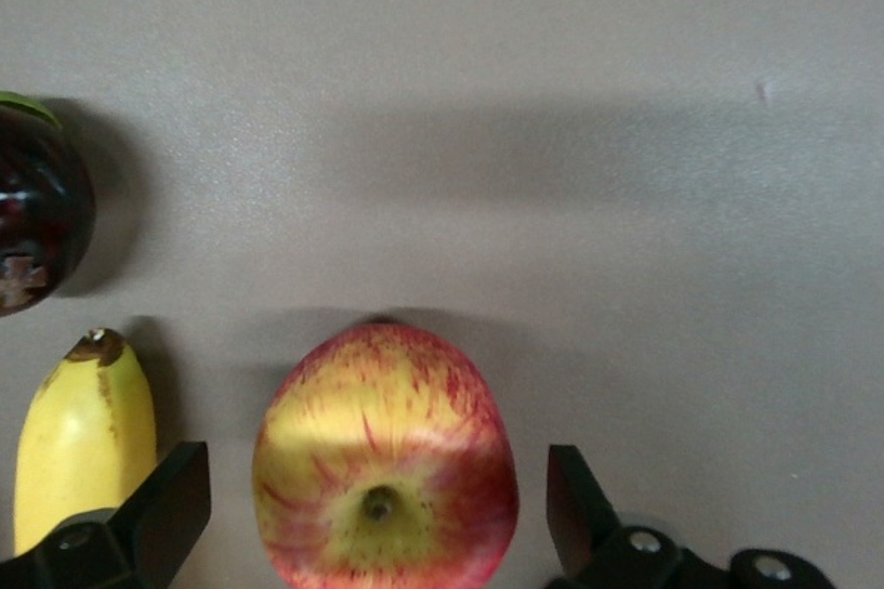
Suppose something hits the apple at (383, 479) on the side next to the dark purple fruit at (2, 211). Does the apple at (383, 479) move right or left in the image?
Right.
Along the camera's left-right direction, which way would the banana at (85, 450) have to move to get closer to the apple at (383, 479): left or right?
Right.
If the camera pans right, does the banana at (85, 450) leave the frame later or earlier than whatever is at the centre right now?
Earlier.
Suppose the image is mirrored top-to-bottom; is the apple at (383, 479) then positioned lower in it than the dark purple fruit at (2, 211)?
No.
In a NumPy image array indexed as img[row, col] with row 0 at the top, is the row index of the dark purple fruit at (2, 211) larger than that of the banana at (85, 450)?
No.
